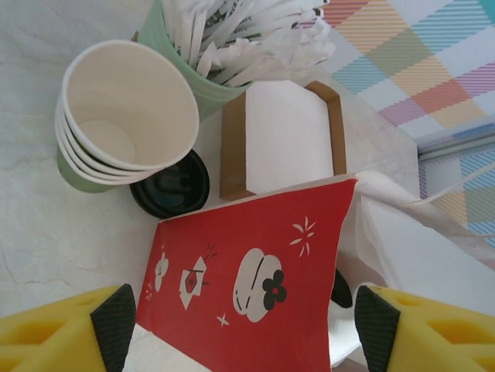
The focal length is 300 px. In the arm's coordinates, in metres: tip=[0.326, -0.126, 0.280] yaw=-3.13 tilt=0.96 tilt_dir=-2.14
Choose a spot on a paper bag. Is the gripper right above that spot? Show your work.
Paper bag: pixel (247, 263)
Where the gripper would land: (75, 288)
Gap right in the image ≈ 0.060 m
Gap up in the image ≈ 0.017 m
Image right, in the arm's axes = (cos(yaw), sin(yaw)) = (cos(-3.13), sin(-3.13)) = (-1.000, -0.012)
Image up, in the arm's axes = (-sin(yaw), cos(yaw)) = (0.012, -1.000)
Move = gap right * image right + gap up * image up = 0.060 * (-1.000, -0.012) + 0.017 * (0.012, -1.000) = (-0.060, -0.018) m
New position = tip + move = (0.326, -0.126) + (-0.060, -0.018) = (0.266, -0.144) m
Length of the move = sqrt((-0.060)^2 + (-0.018)^2) = 0.063 m
Lined up (within 0.02 m)? 0.063 >= 0.02, so no
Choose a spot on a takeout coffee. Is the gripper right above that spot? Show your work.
Takeout coffee: pixel (171, 184)
Where the gripper would land: (75, 288)
Gap right in the image ≈ 0.078 m
Gap up in the image ≈ 0.112 m
Image right, in the arm's axes = (cos(yaw), sin(yaw)) = (cos(-3.13), sin(-3.13)) = (-1.000, -0.012)
Image up, in the arm's axes = (-sin(yaw), cos(yaw)) = (0.012, -1.000)
Move = gap right * image right + gap up * image up = 0.078 * (-1.000, -0.012) + 0.112 * (0.012, -1.000) = (-0.077, -0.113) m
New position = tip + move = (0.326, -0.126) + (-0.077, -0.113) = (0.249, -0.239) m
Length of the move = sqrt((-0.077)^2 + (-0.113)^2) = 0.137 m
Lined up (within 0.02 m)? 0.137 >= 0.02, so no
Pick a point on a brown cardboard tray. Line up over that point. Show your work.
Brown cardboard tray: pixel (281, 135)
Where the gripper would land: (75, 288)
Gap right in the image ≈ 0.234 m
Gap up in the image ≈ 0.211 m
Image right, in the arm's axes = (cos(yaw), sin(yaw)) = (cos(-3.13), sin(-3.13)) = (-1.000, -0.012)
Image up, in the arm's axes = (-sin(yaw), cos(yaw)) = (0.012, -1.000)
Move = gap right * image right + gap up * image up = 0.234 * (-1.000, -0.012) + 0.211 * (0.012, -1.000) = (-0.231, -0.214) m
New position = tip + move = (0.326, -0.126) + (-0.231, -0.214) = (0.095, -0.340) m
Length of the move = sqrt((-0.231)^2 + (-0.214)^2) = 0.315 m
Lined up before the move (within 0.02 m)? 0.315 >= 0.02, so no
